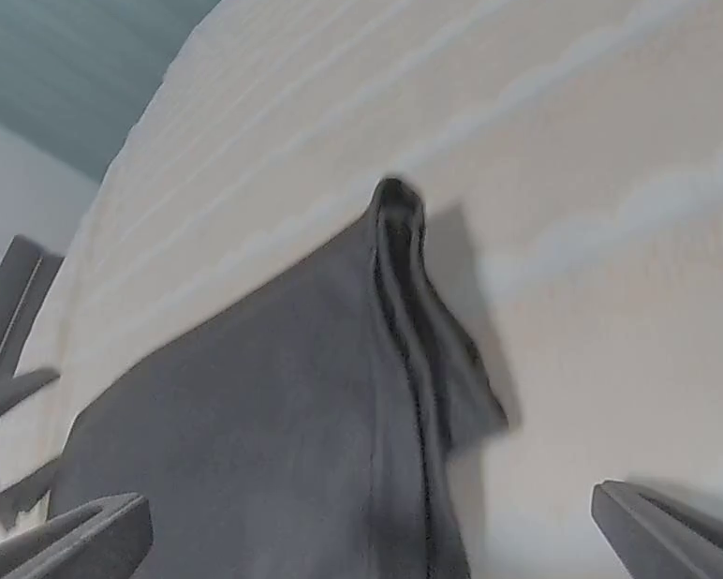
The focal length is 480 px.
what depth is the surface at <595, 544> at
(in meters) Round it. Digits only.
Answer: 0.09
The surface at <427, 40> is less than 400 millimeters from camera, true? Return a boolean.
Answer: true
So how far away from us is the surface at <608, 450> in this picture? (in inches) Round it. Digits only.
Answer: 4
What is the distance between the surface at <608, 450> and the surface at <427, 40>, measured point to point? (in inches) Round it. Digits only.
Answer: 9
